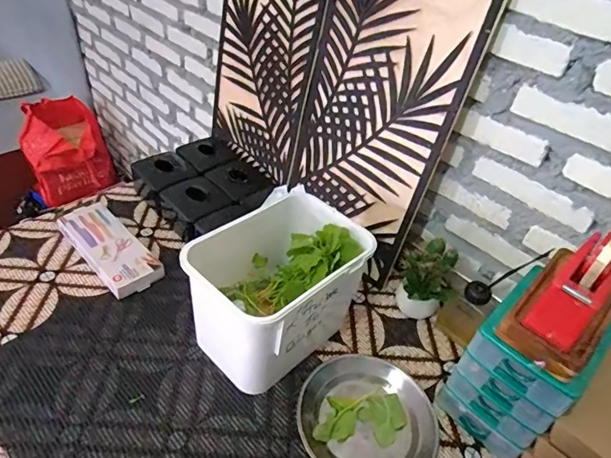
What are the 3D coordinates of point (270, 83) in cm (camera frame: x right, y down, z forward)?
(-7.5, -31.3, 92.9)

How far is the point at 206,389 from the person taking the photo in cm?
70.0

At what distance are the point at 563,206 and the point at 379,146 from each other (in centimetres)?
31.1

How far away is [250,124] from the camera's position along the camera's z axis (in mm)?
1023

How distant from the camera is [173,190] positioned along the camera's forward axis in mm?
978

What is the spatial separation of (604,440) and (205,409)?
1.767ft

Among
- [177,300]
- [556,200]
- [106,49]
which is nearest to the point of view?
[556,200]

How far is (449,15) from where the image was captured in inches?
25.25

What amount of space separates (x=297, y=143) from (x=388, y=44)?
0.285 metres

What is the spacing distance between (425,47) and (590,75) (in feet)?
0.748

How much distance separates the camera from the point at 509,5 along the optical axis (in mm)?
596

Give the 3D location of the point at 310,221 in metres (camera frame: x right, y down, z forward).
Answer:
(0.009, -0.014, 0.768)

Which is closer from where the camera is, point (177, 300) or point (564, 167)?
point (564, 167)

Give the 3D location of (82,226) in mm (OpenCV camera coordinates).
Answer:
(-473, -6, 908)

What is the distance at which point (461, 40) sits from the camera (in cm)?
64.1

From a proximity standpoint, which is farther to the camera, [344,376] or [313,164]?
[313,164]

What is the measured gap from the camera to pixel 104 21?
1498 millimetres

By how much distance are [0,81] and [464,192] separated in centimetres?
219.5

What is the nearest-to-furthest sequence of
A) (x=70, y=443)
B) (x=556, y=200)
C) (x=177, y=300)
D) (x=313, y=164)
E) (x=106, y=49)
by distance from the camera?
(x=70, y=443), (x=556, y=200), (x=177, y=300), (x=313, y=164), (x=106, y=49)

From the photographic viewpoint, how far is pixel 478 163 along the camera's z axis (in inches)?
29.10

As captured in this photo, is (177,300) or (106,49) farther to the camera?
(106,49)

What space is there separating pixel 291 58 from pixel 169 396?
65.6 cm

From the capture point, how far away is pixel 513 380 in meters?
0.599
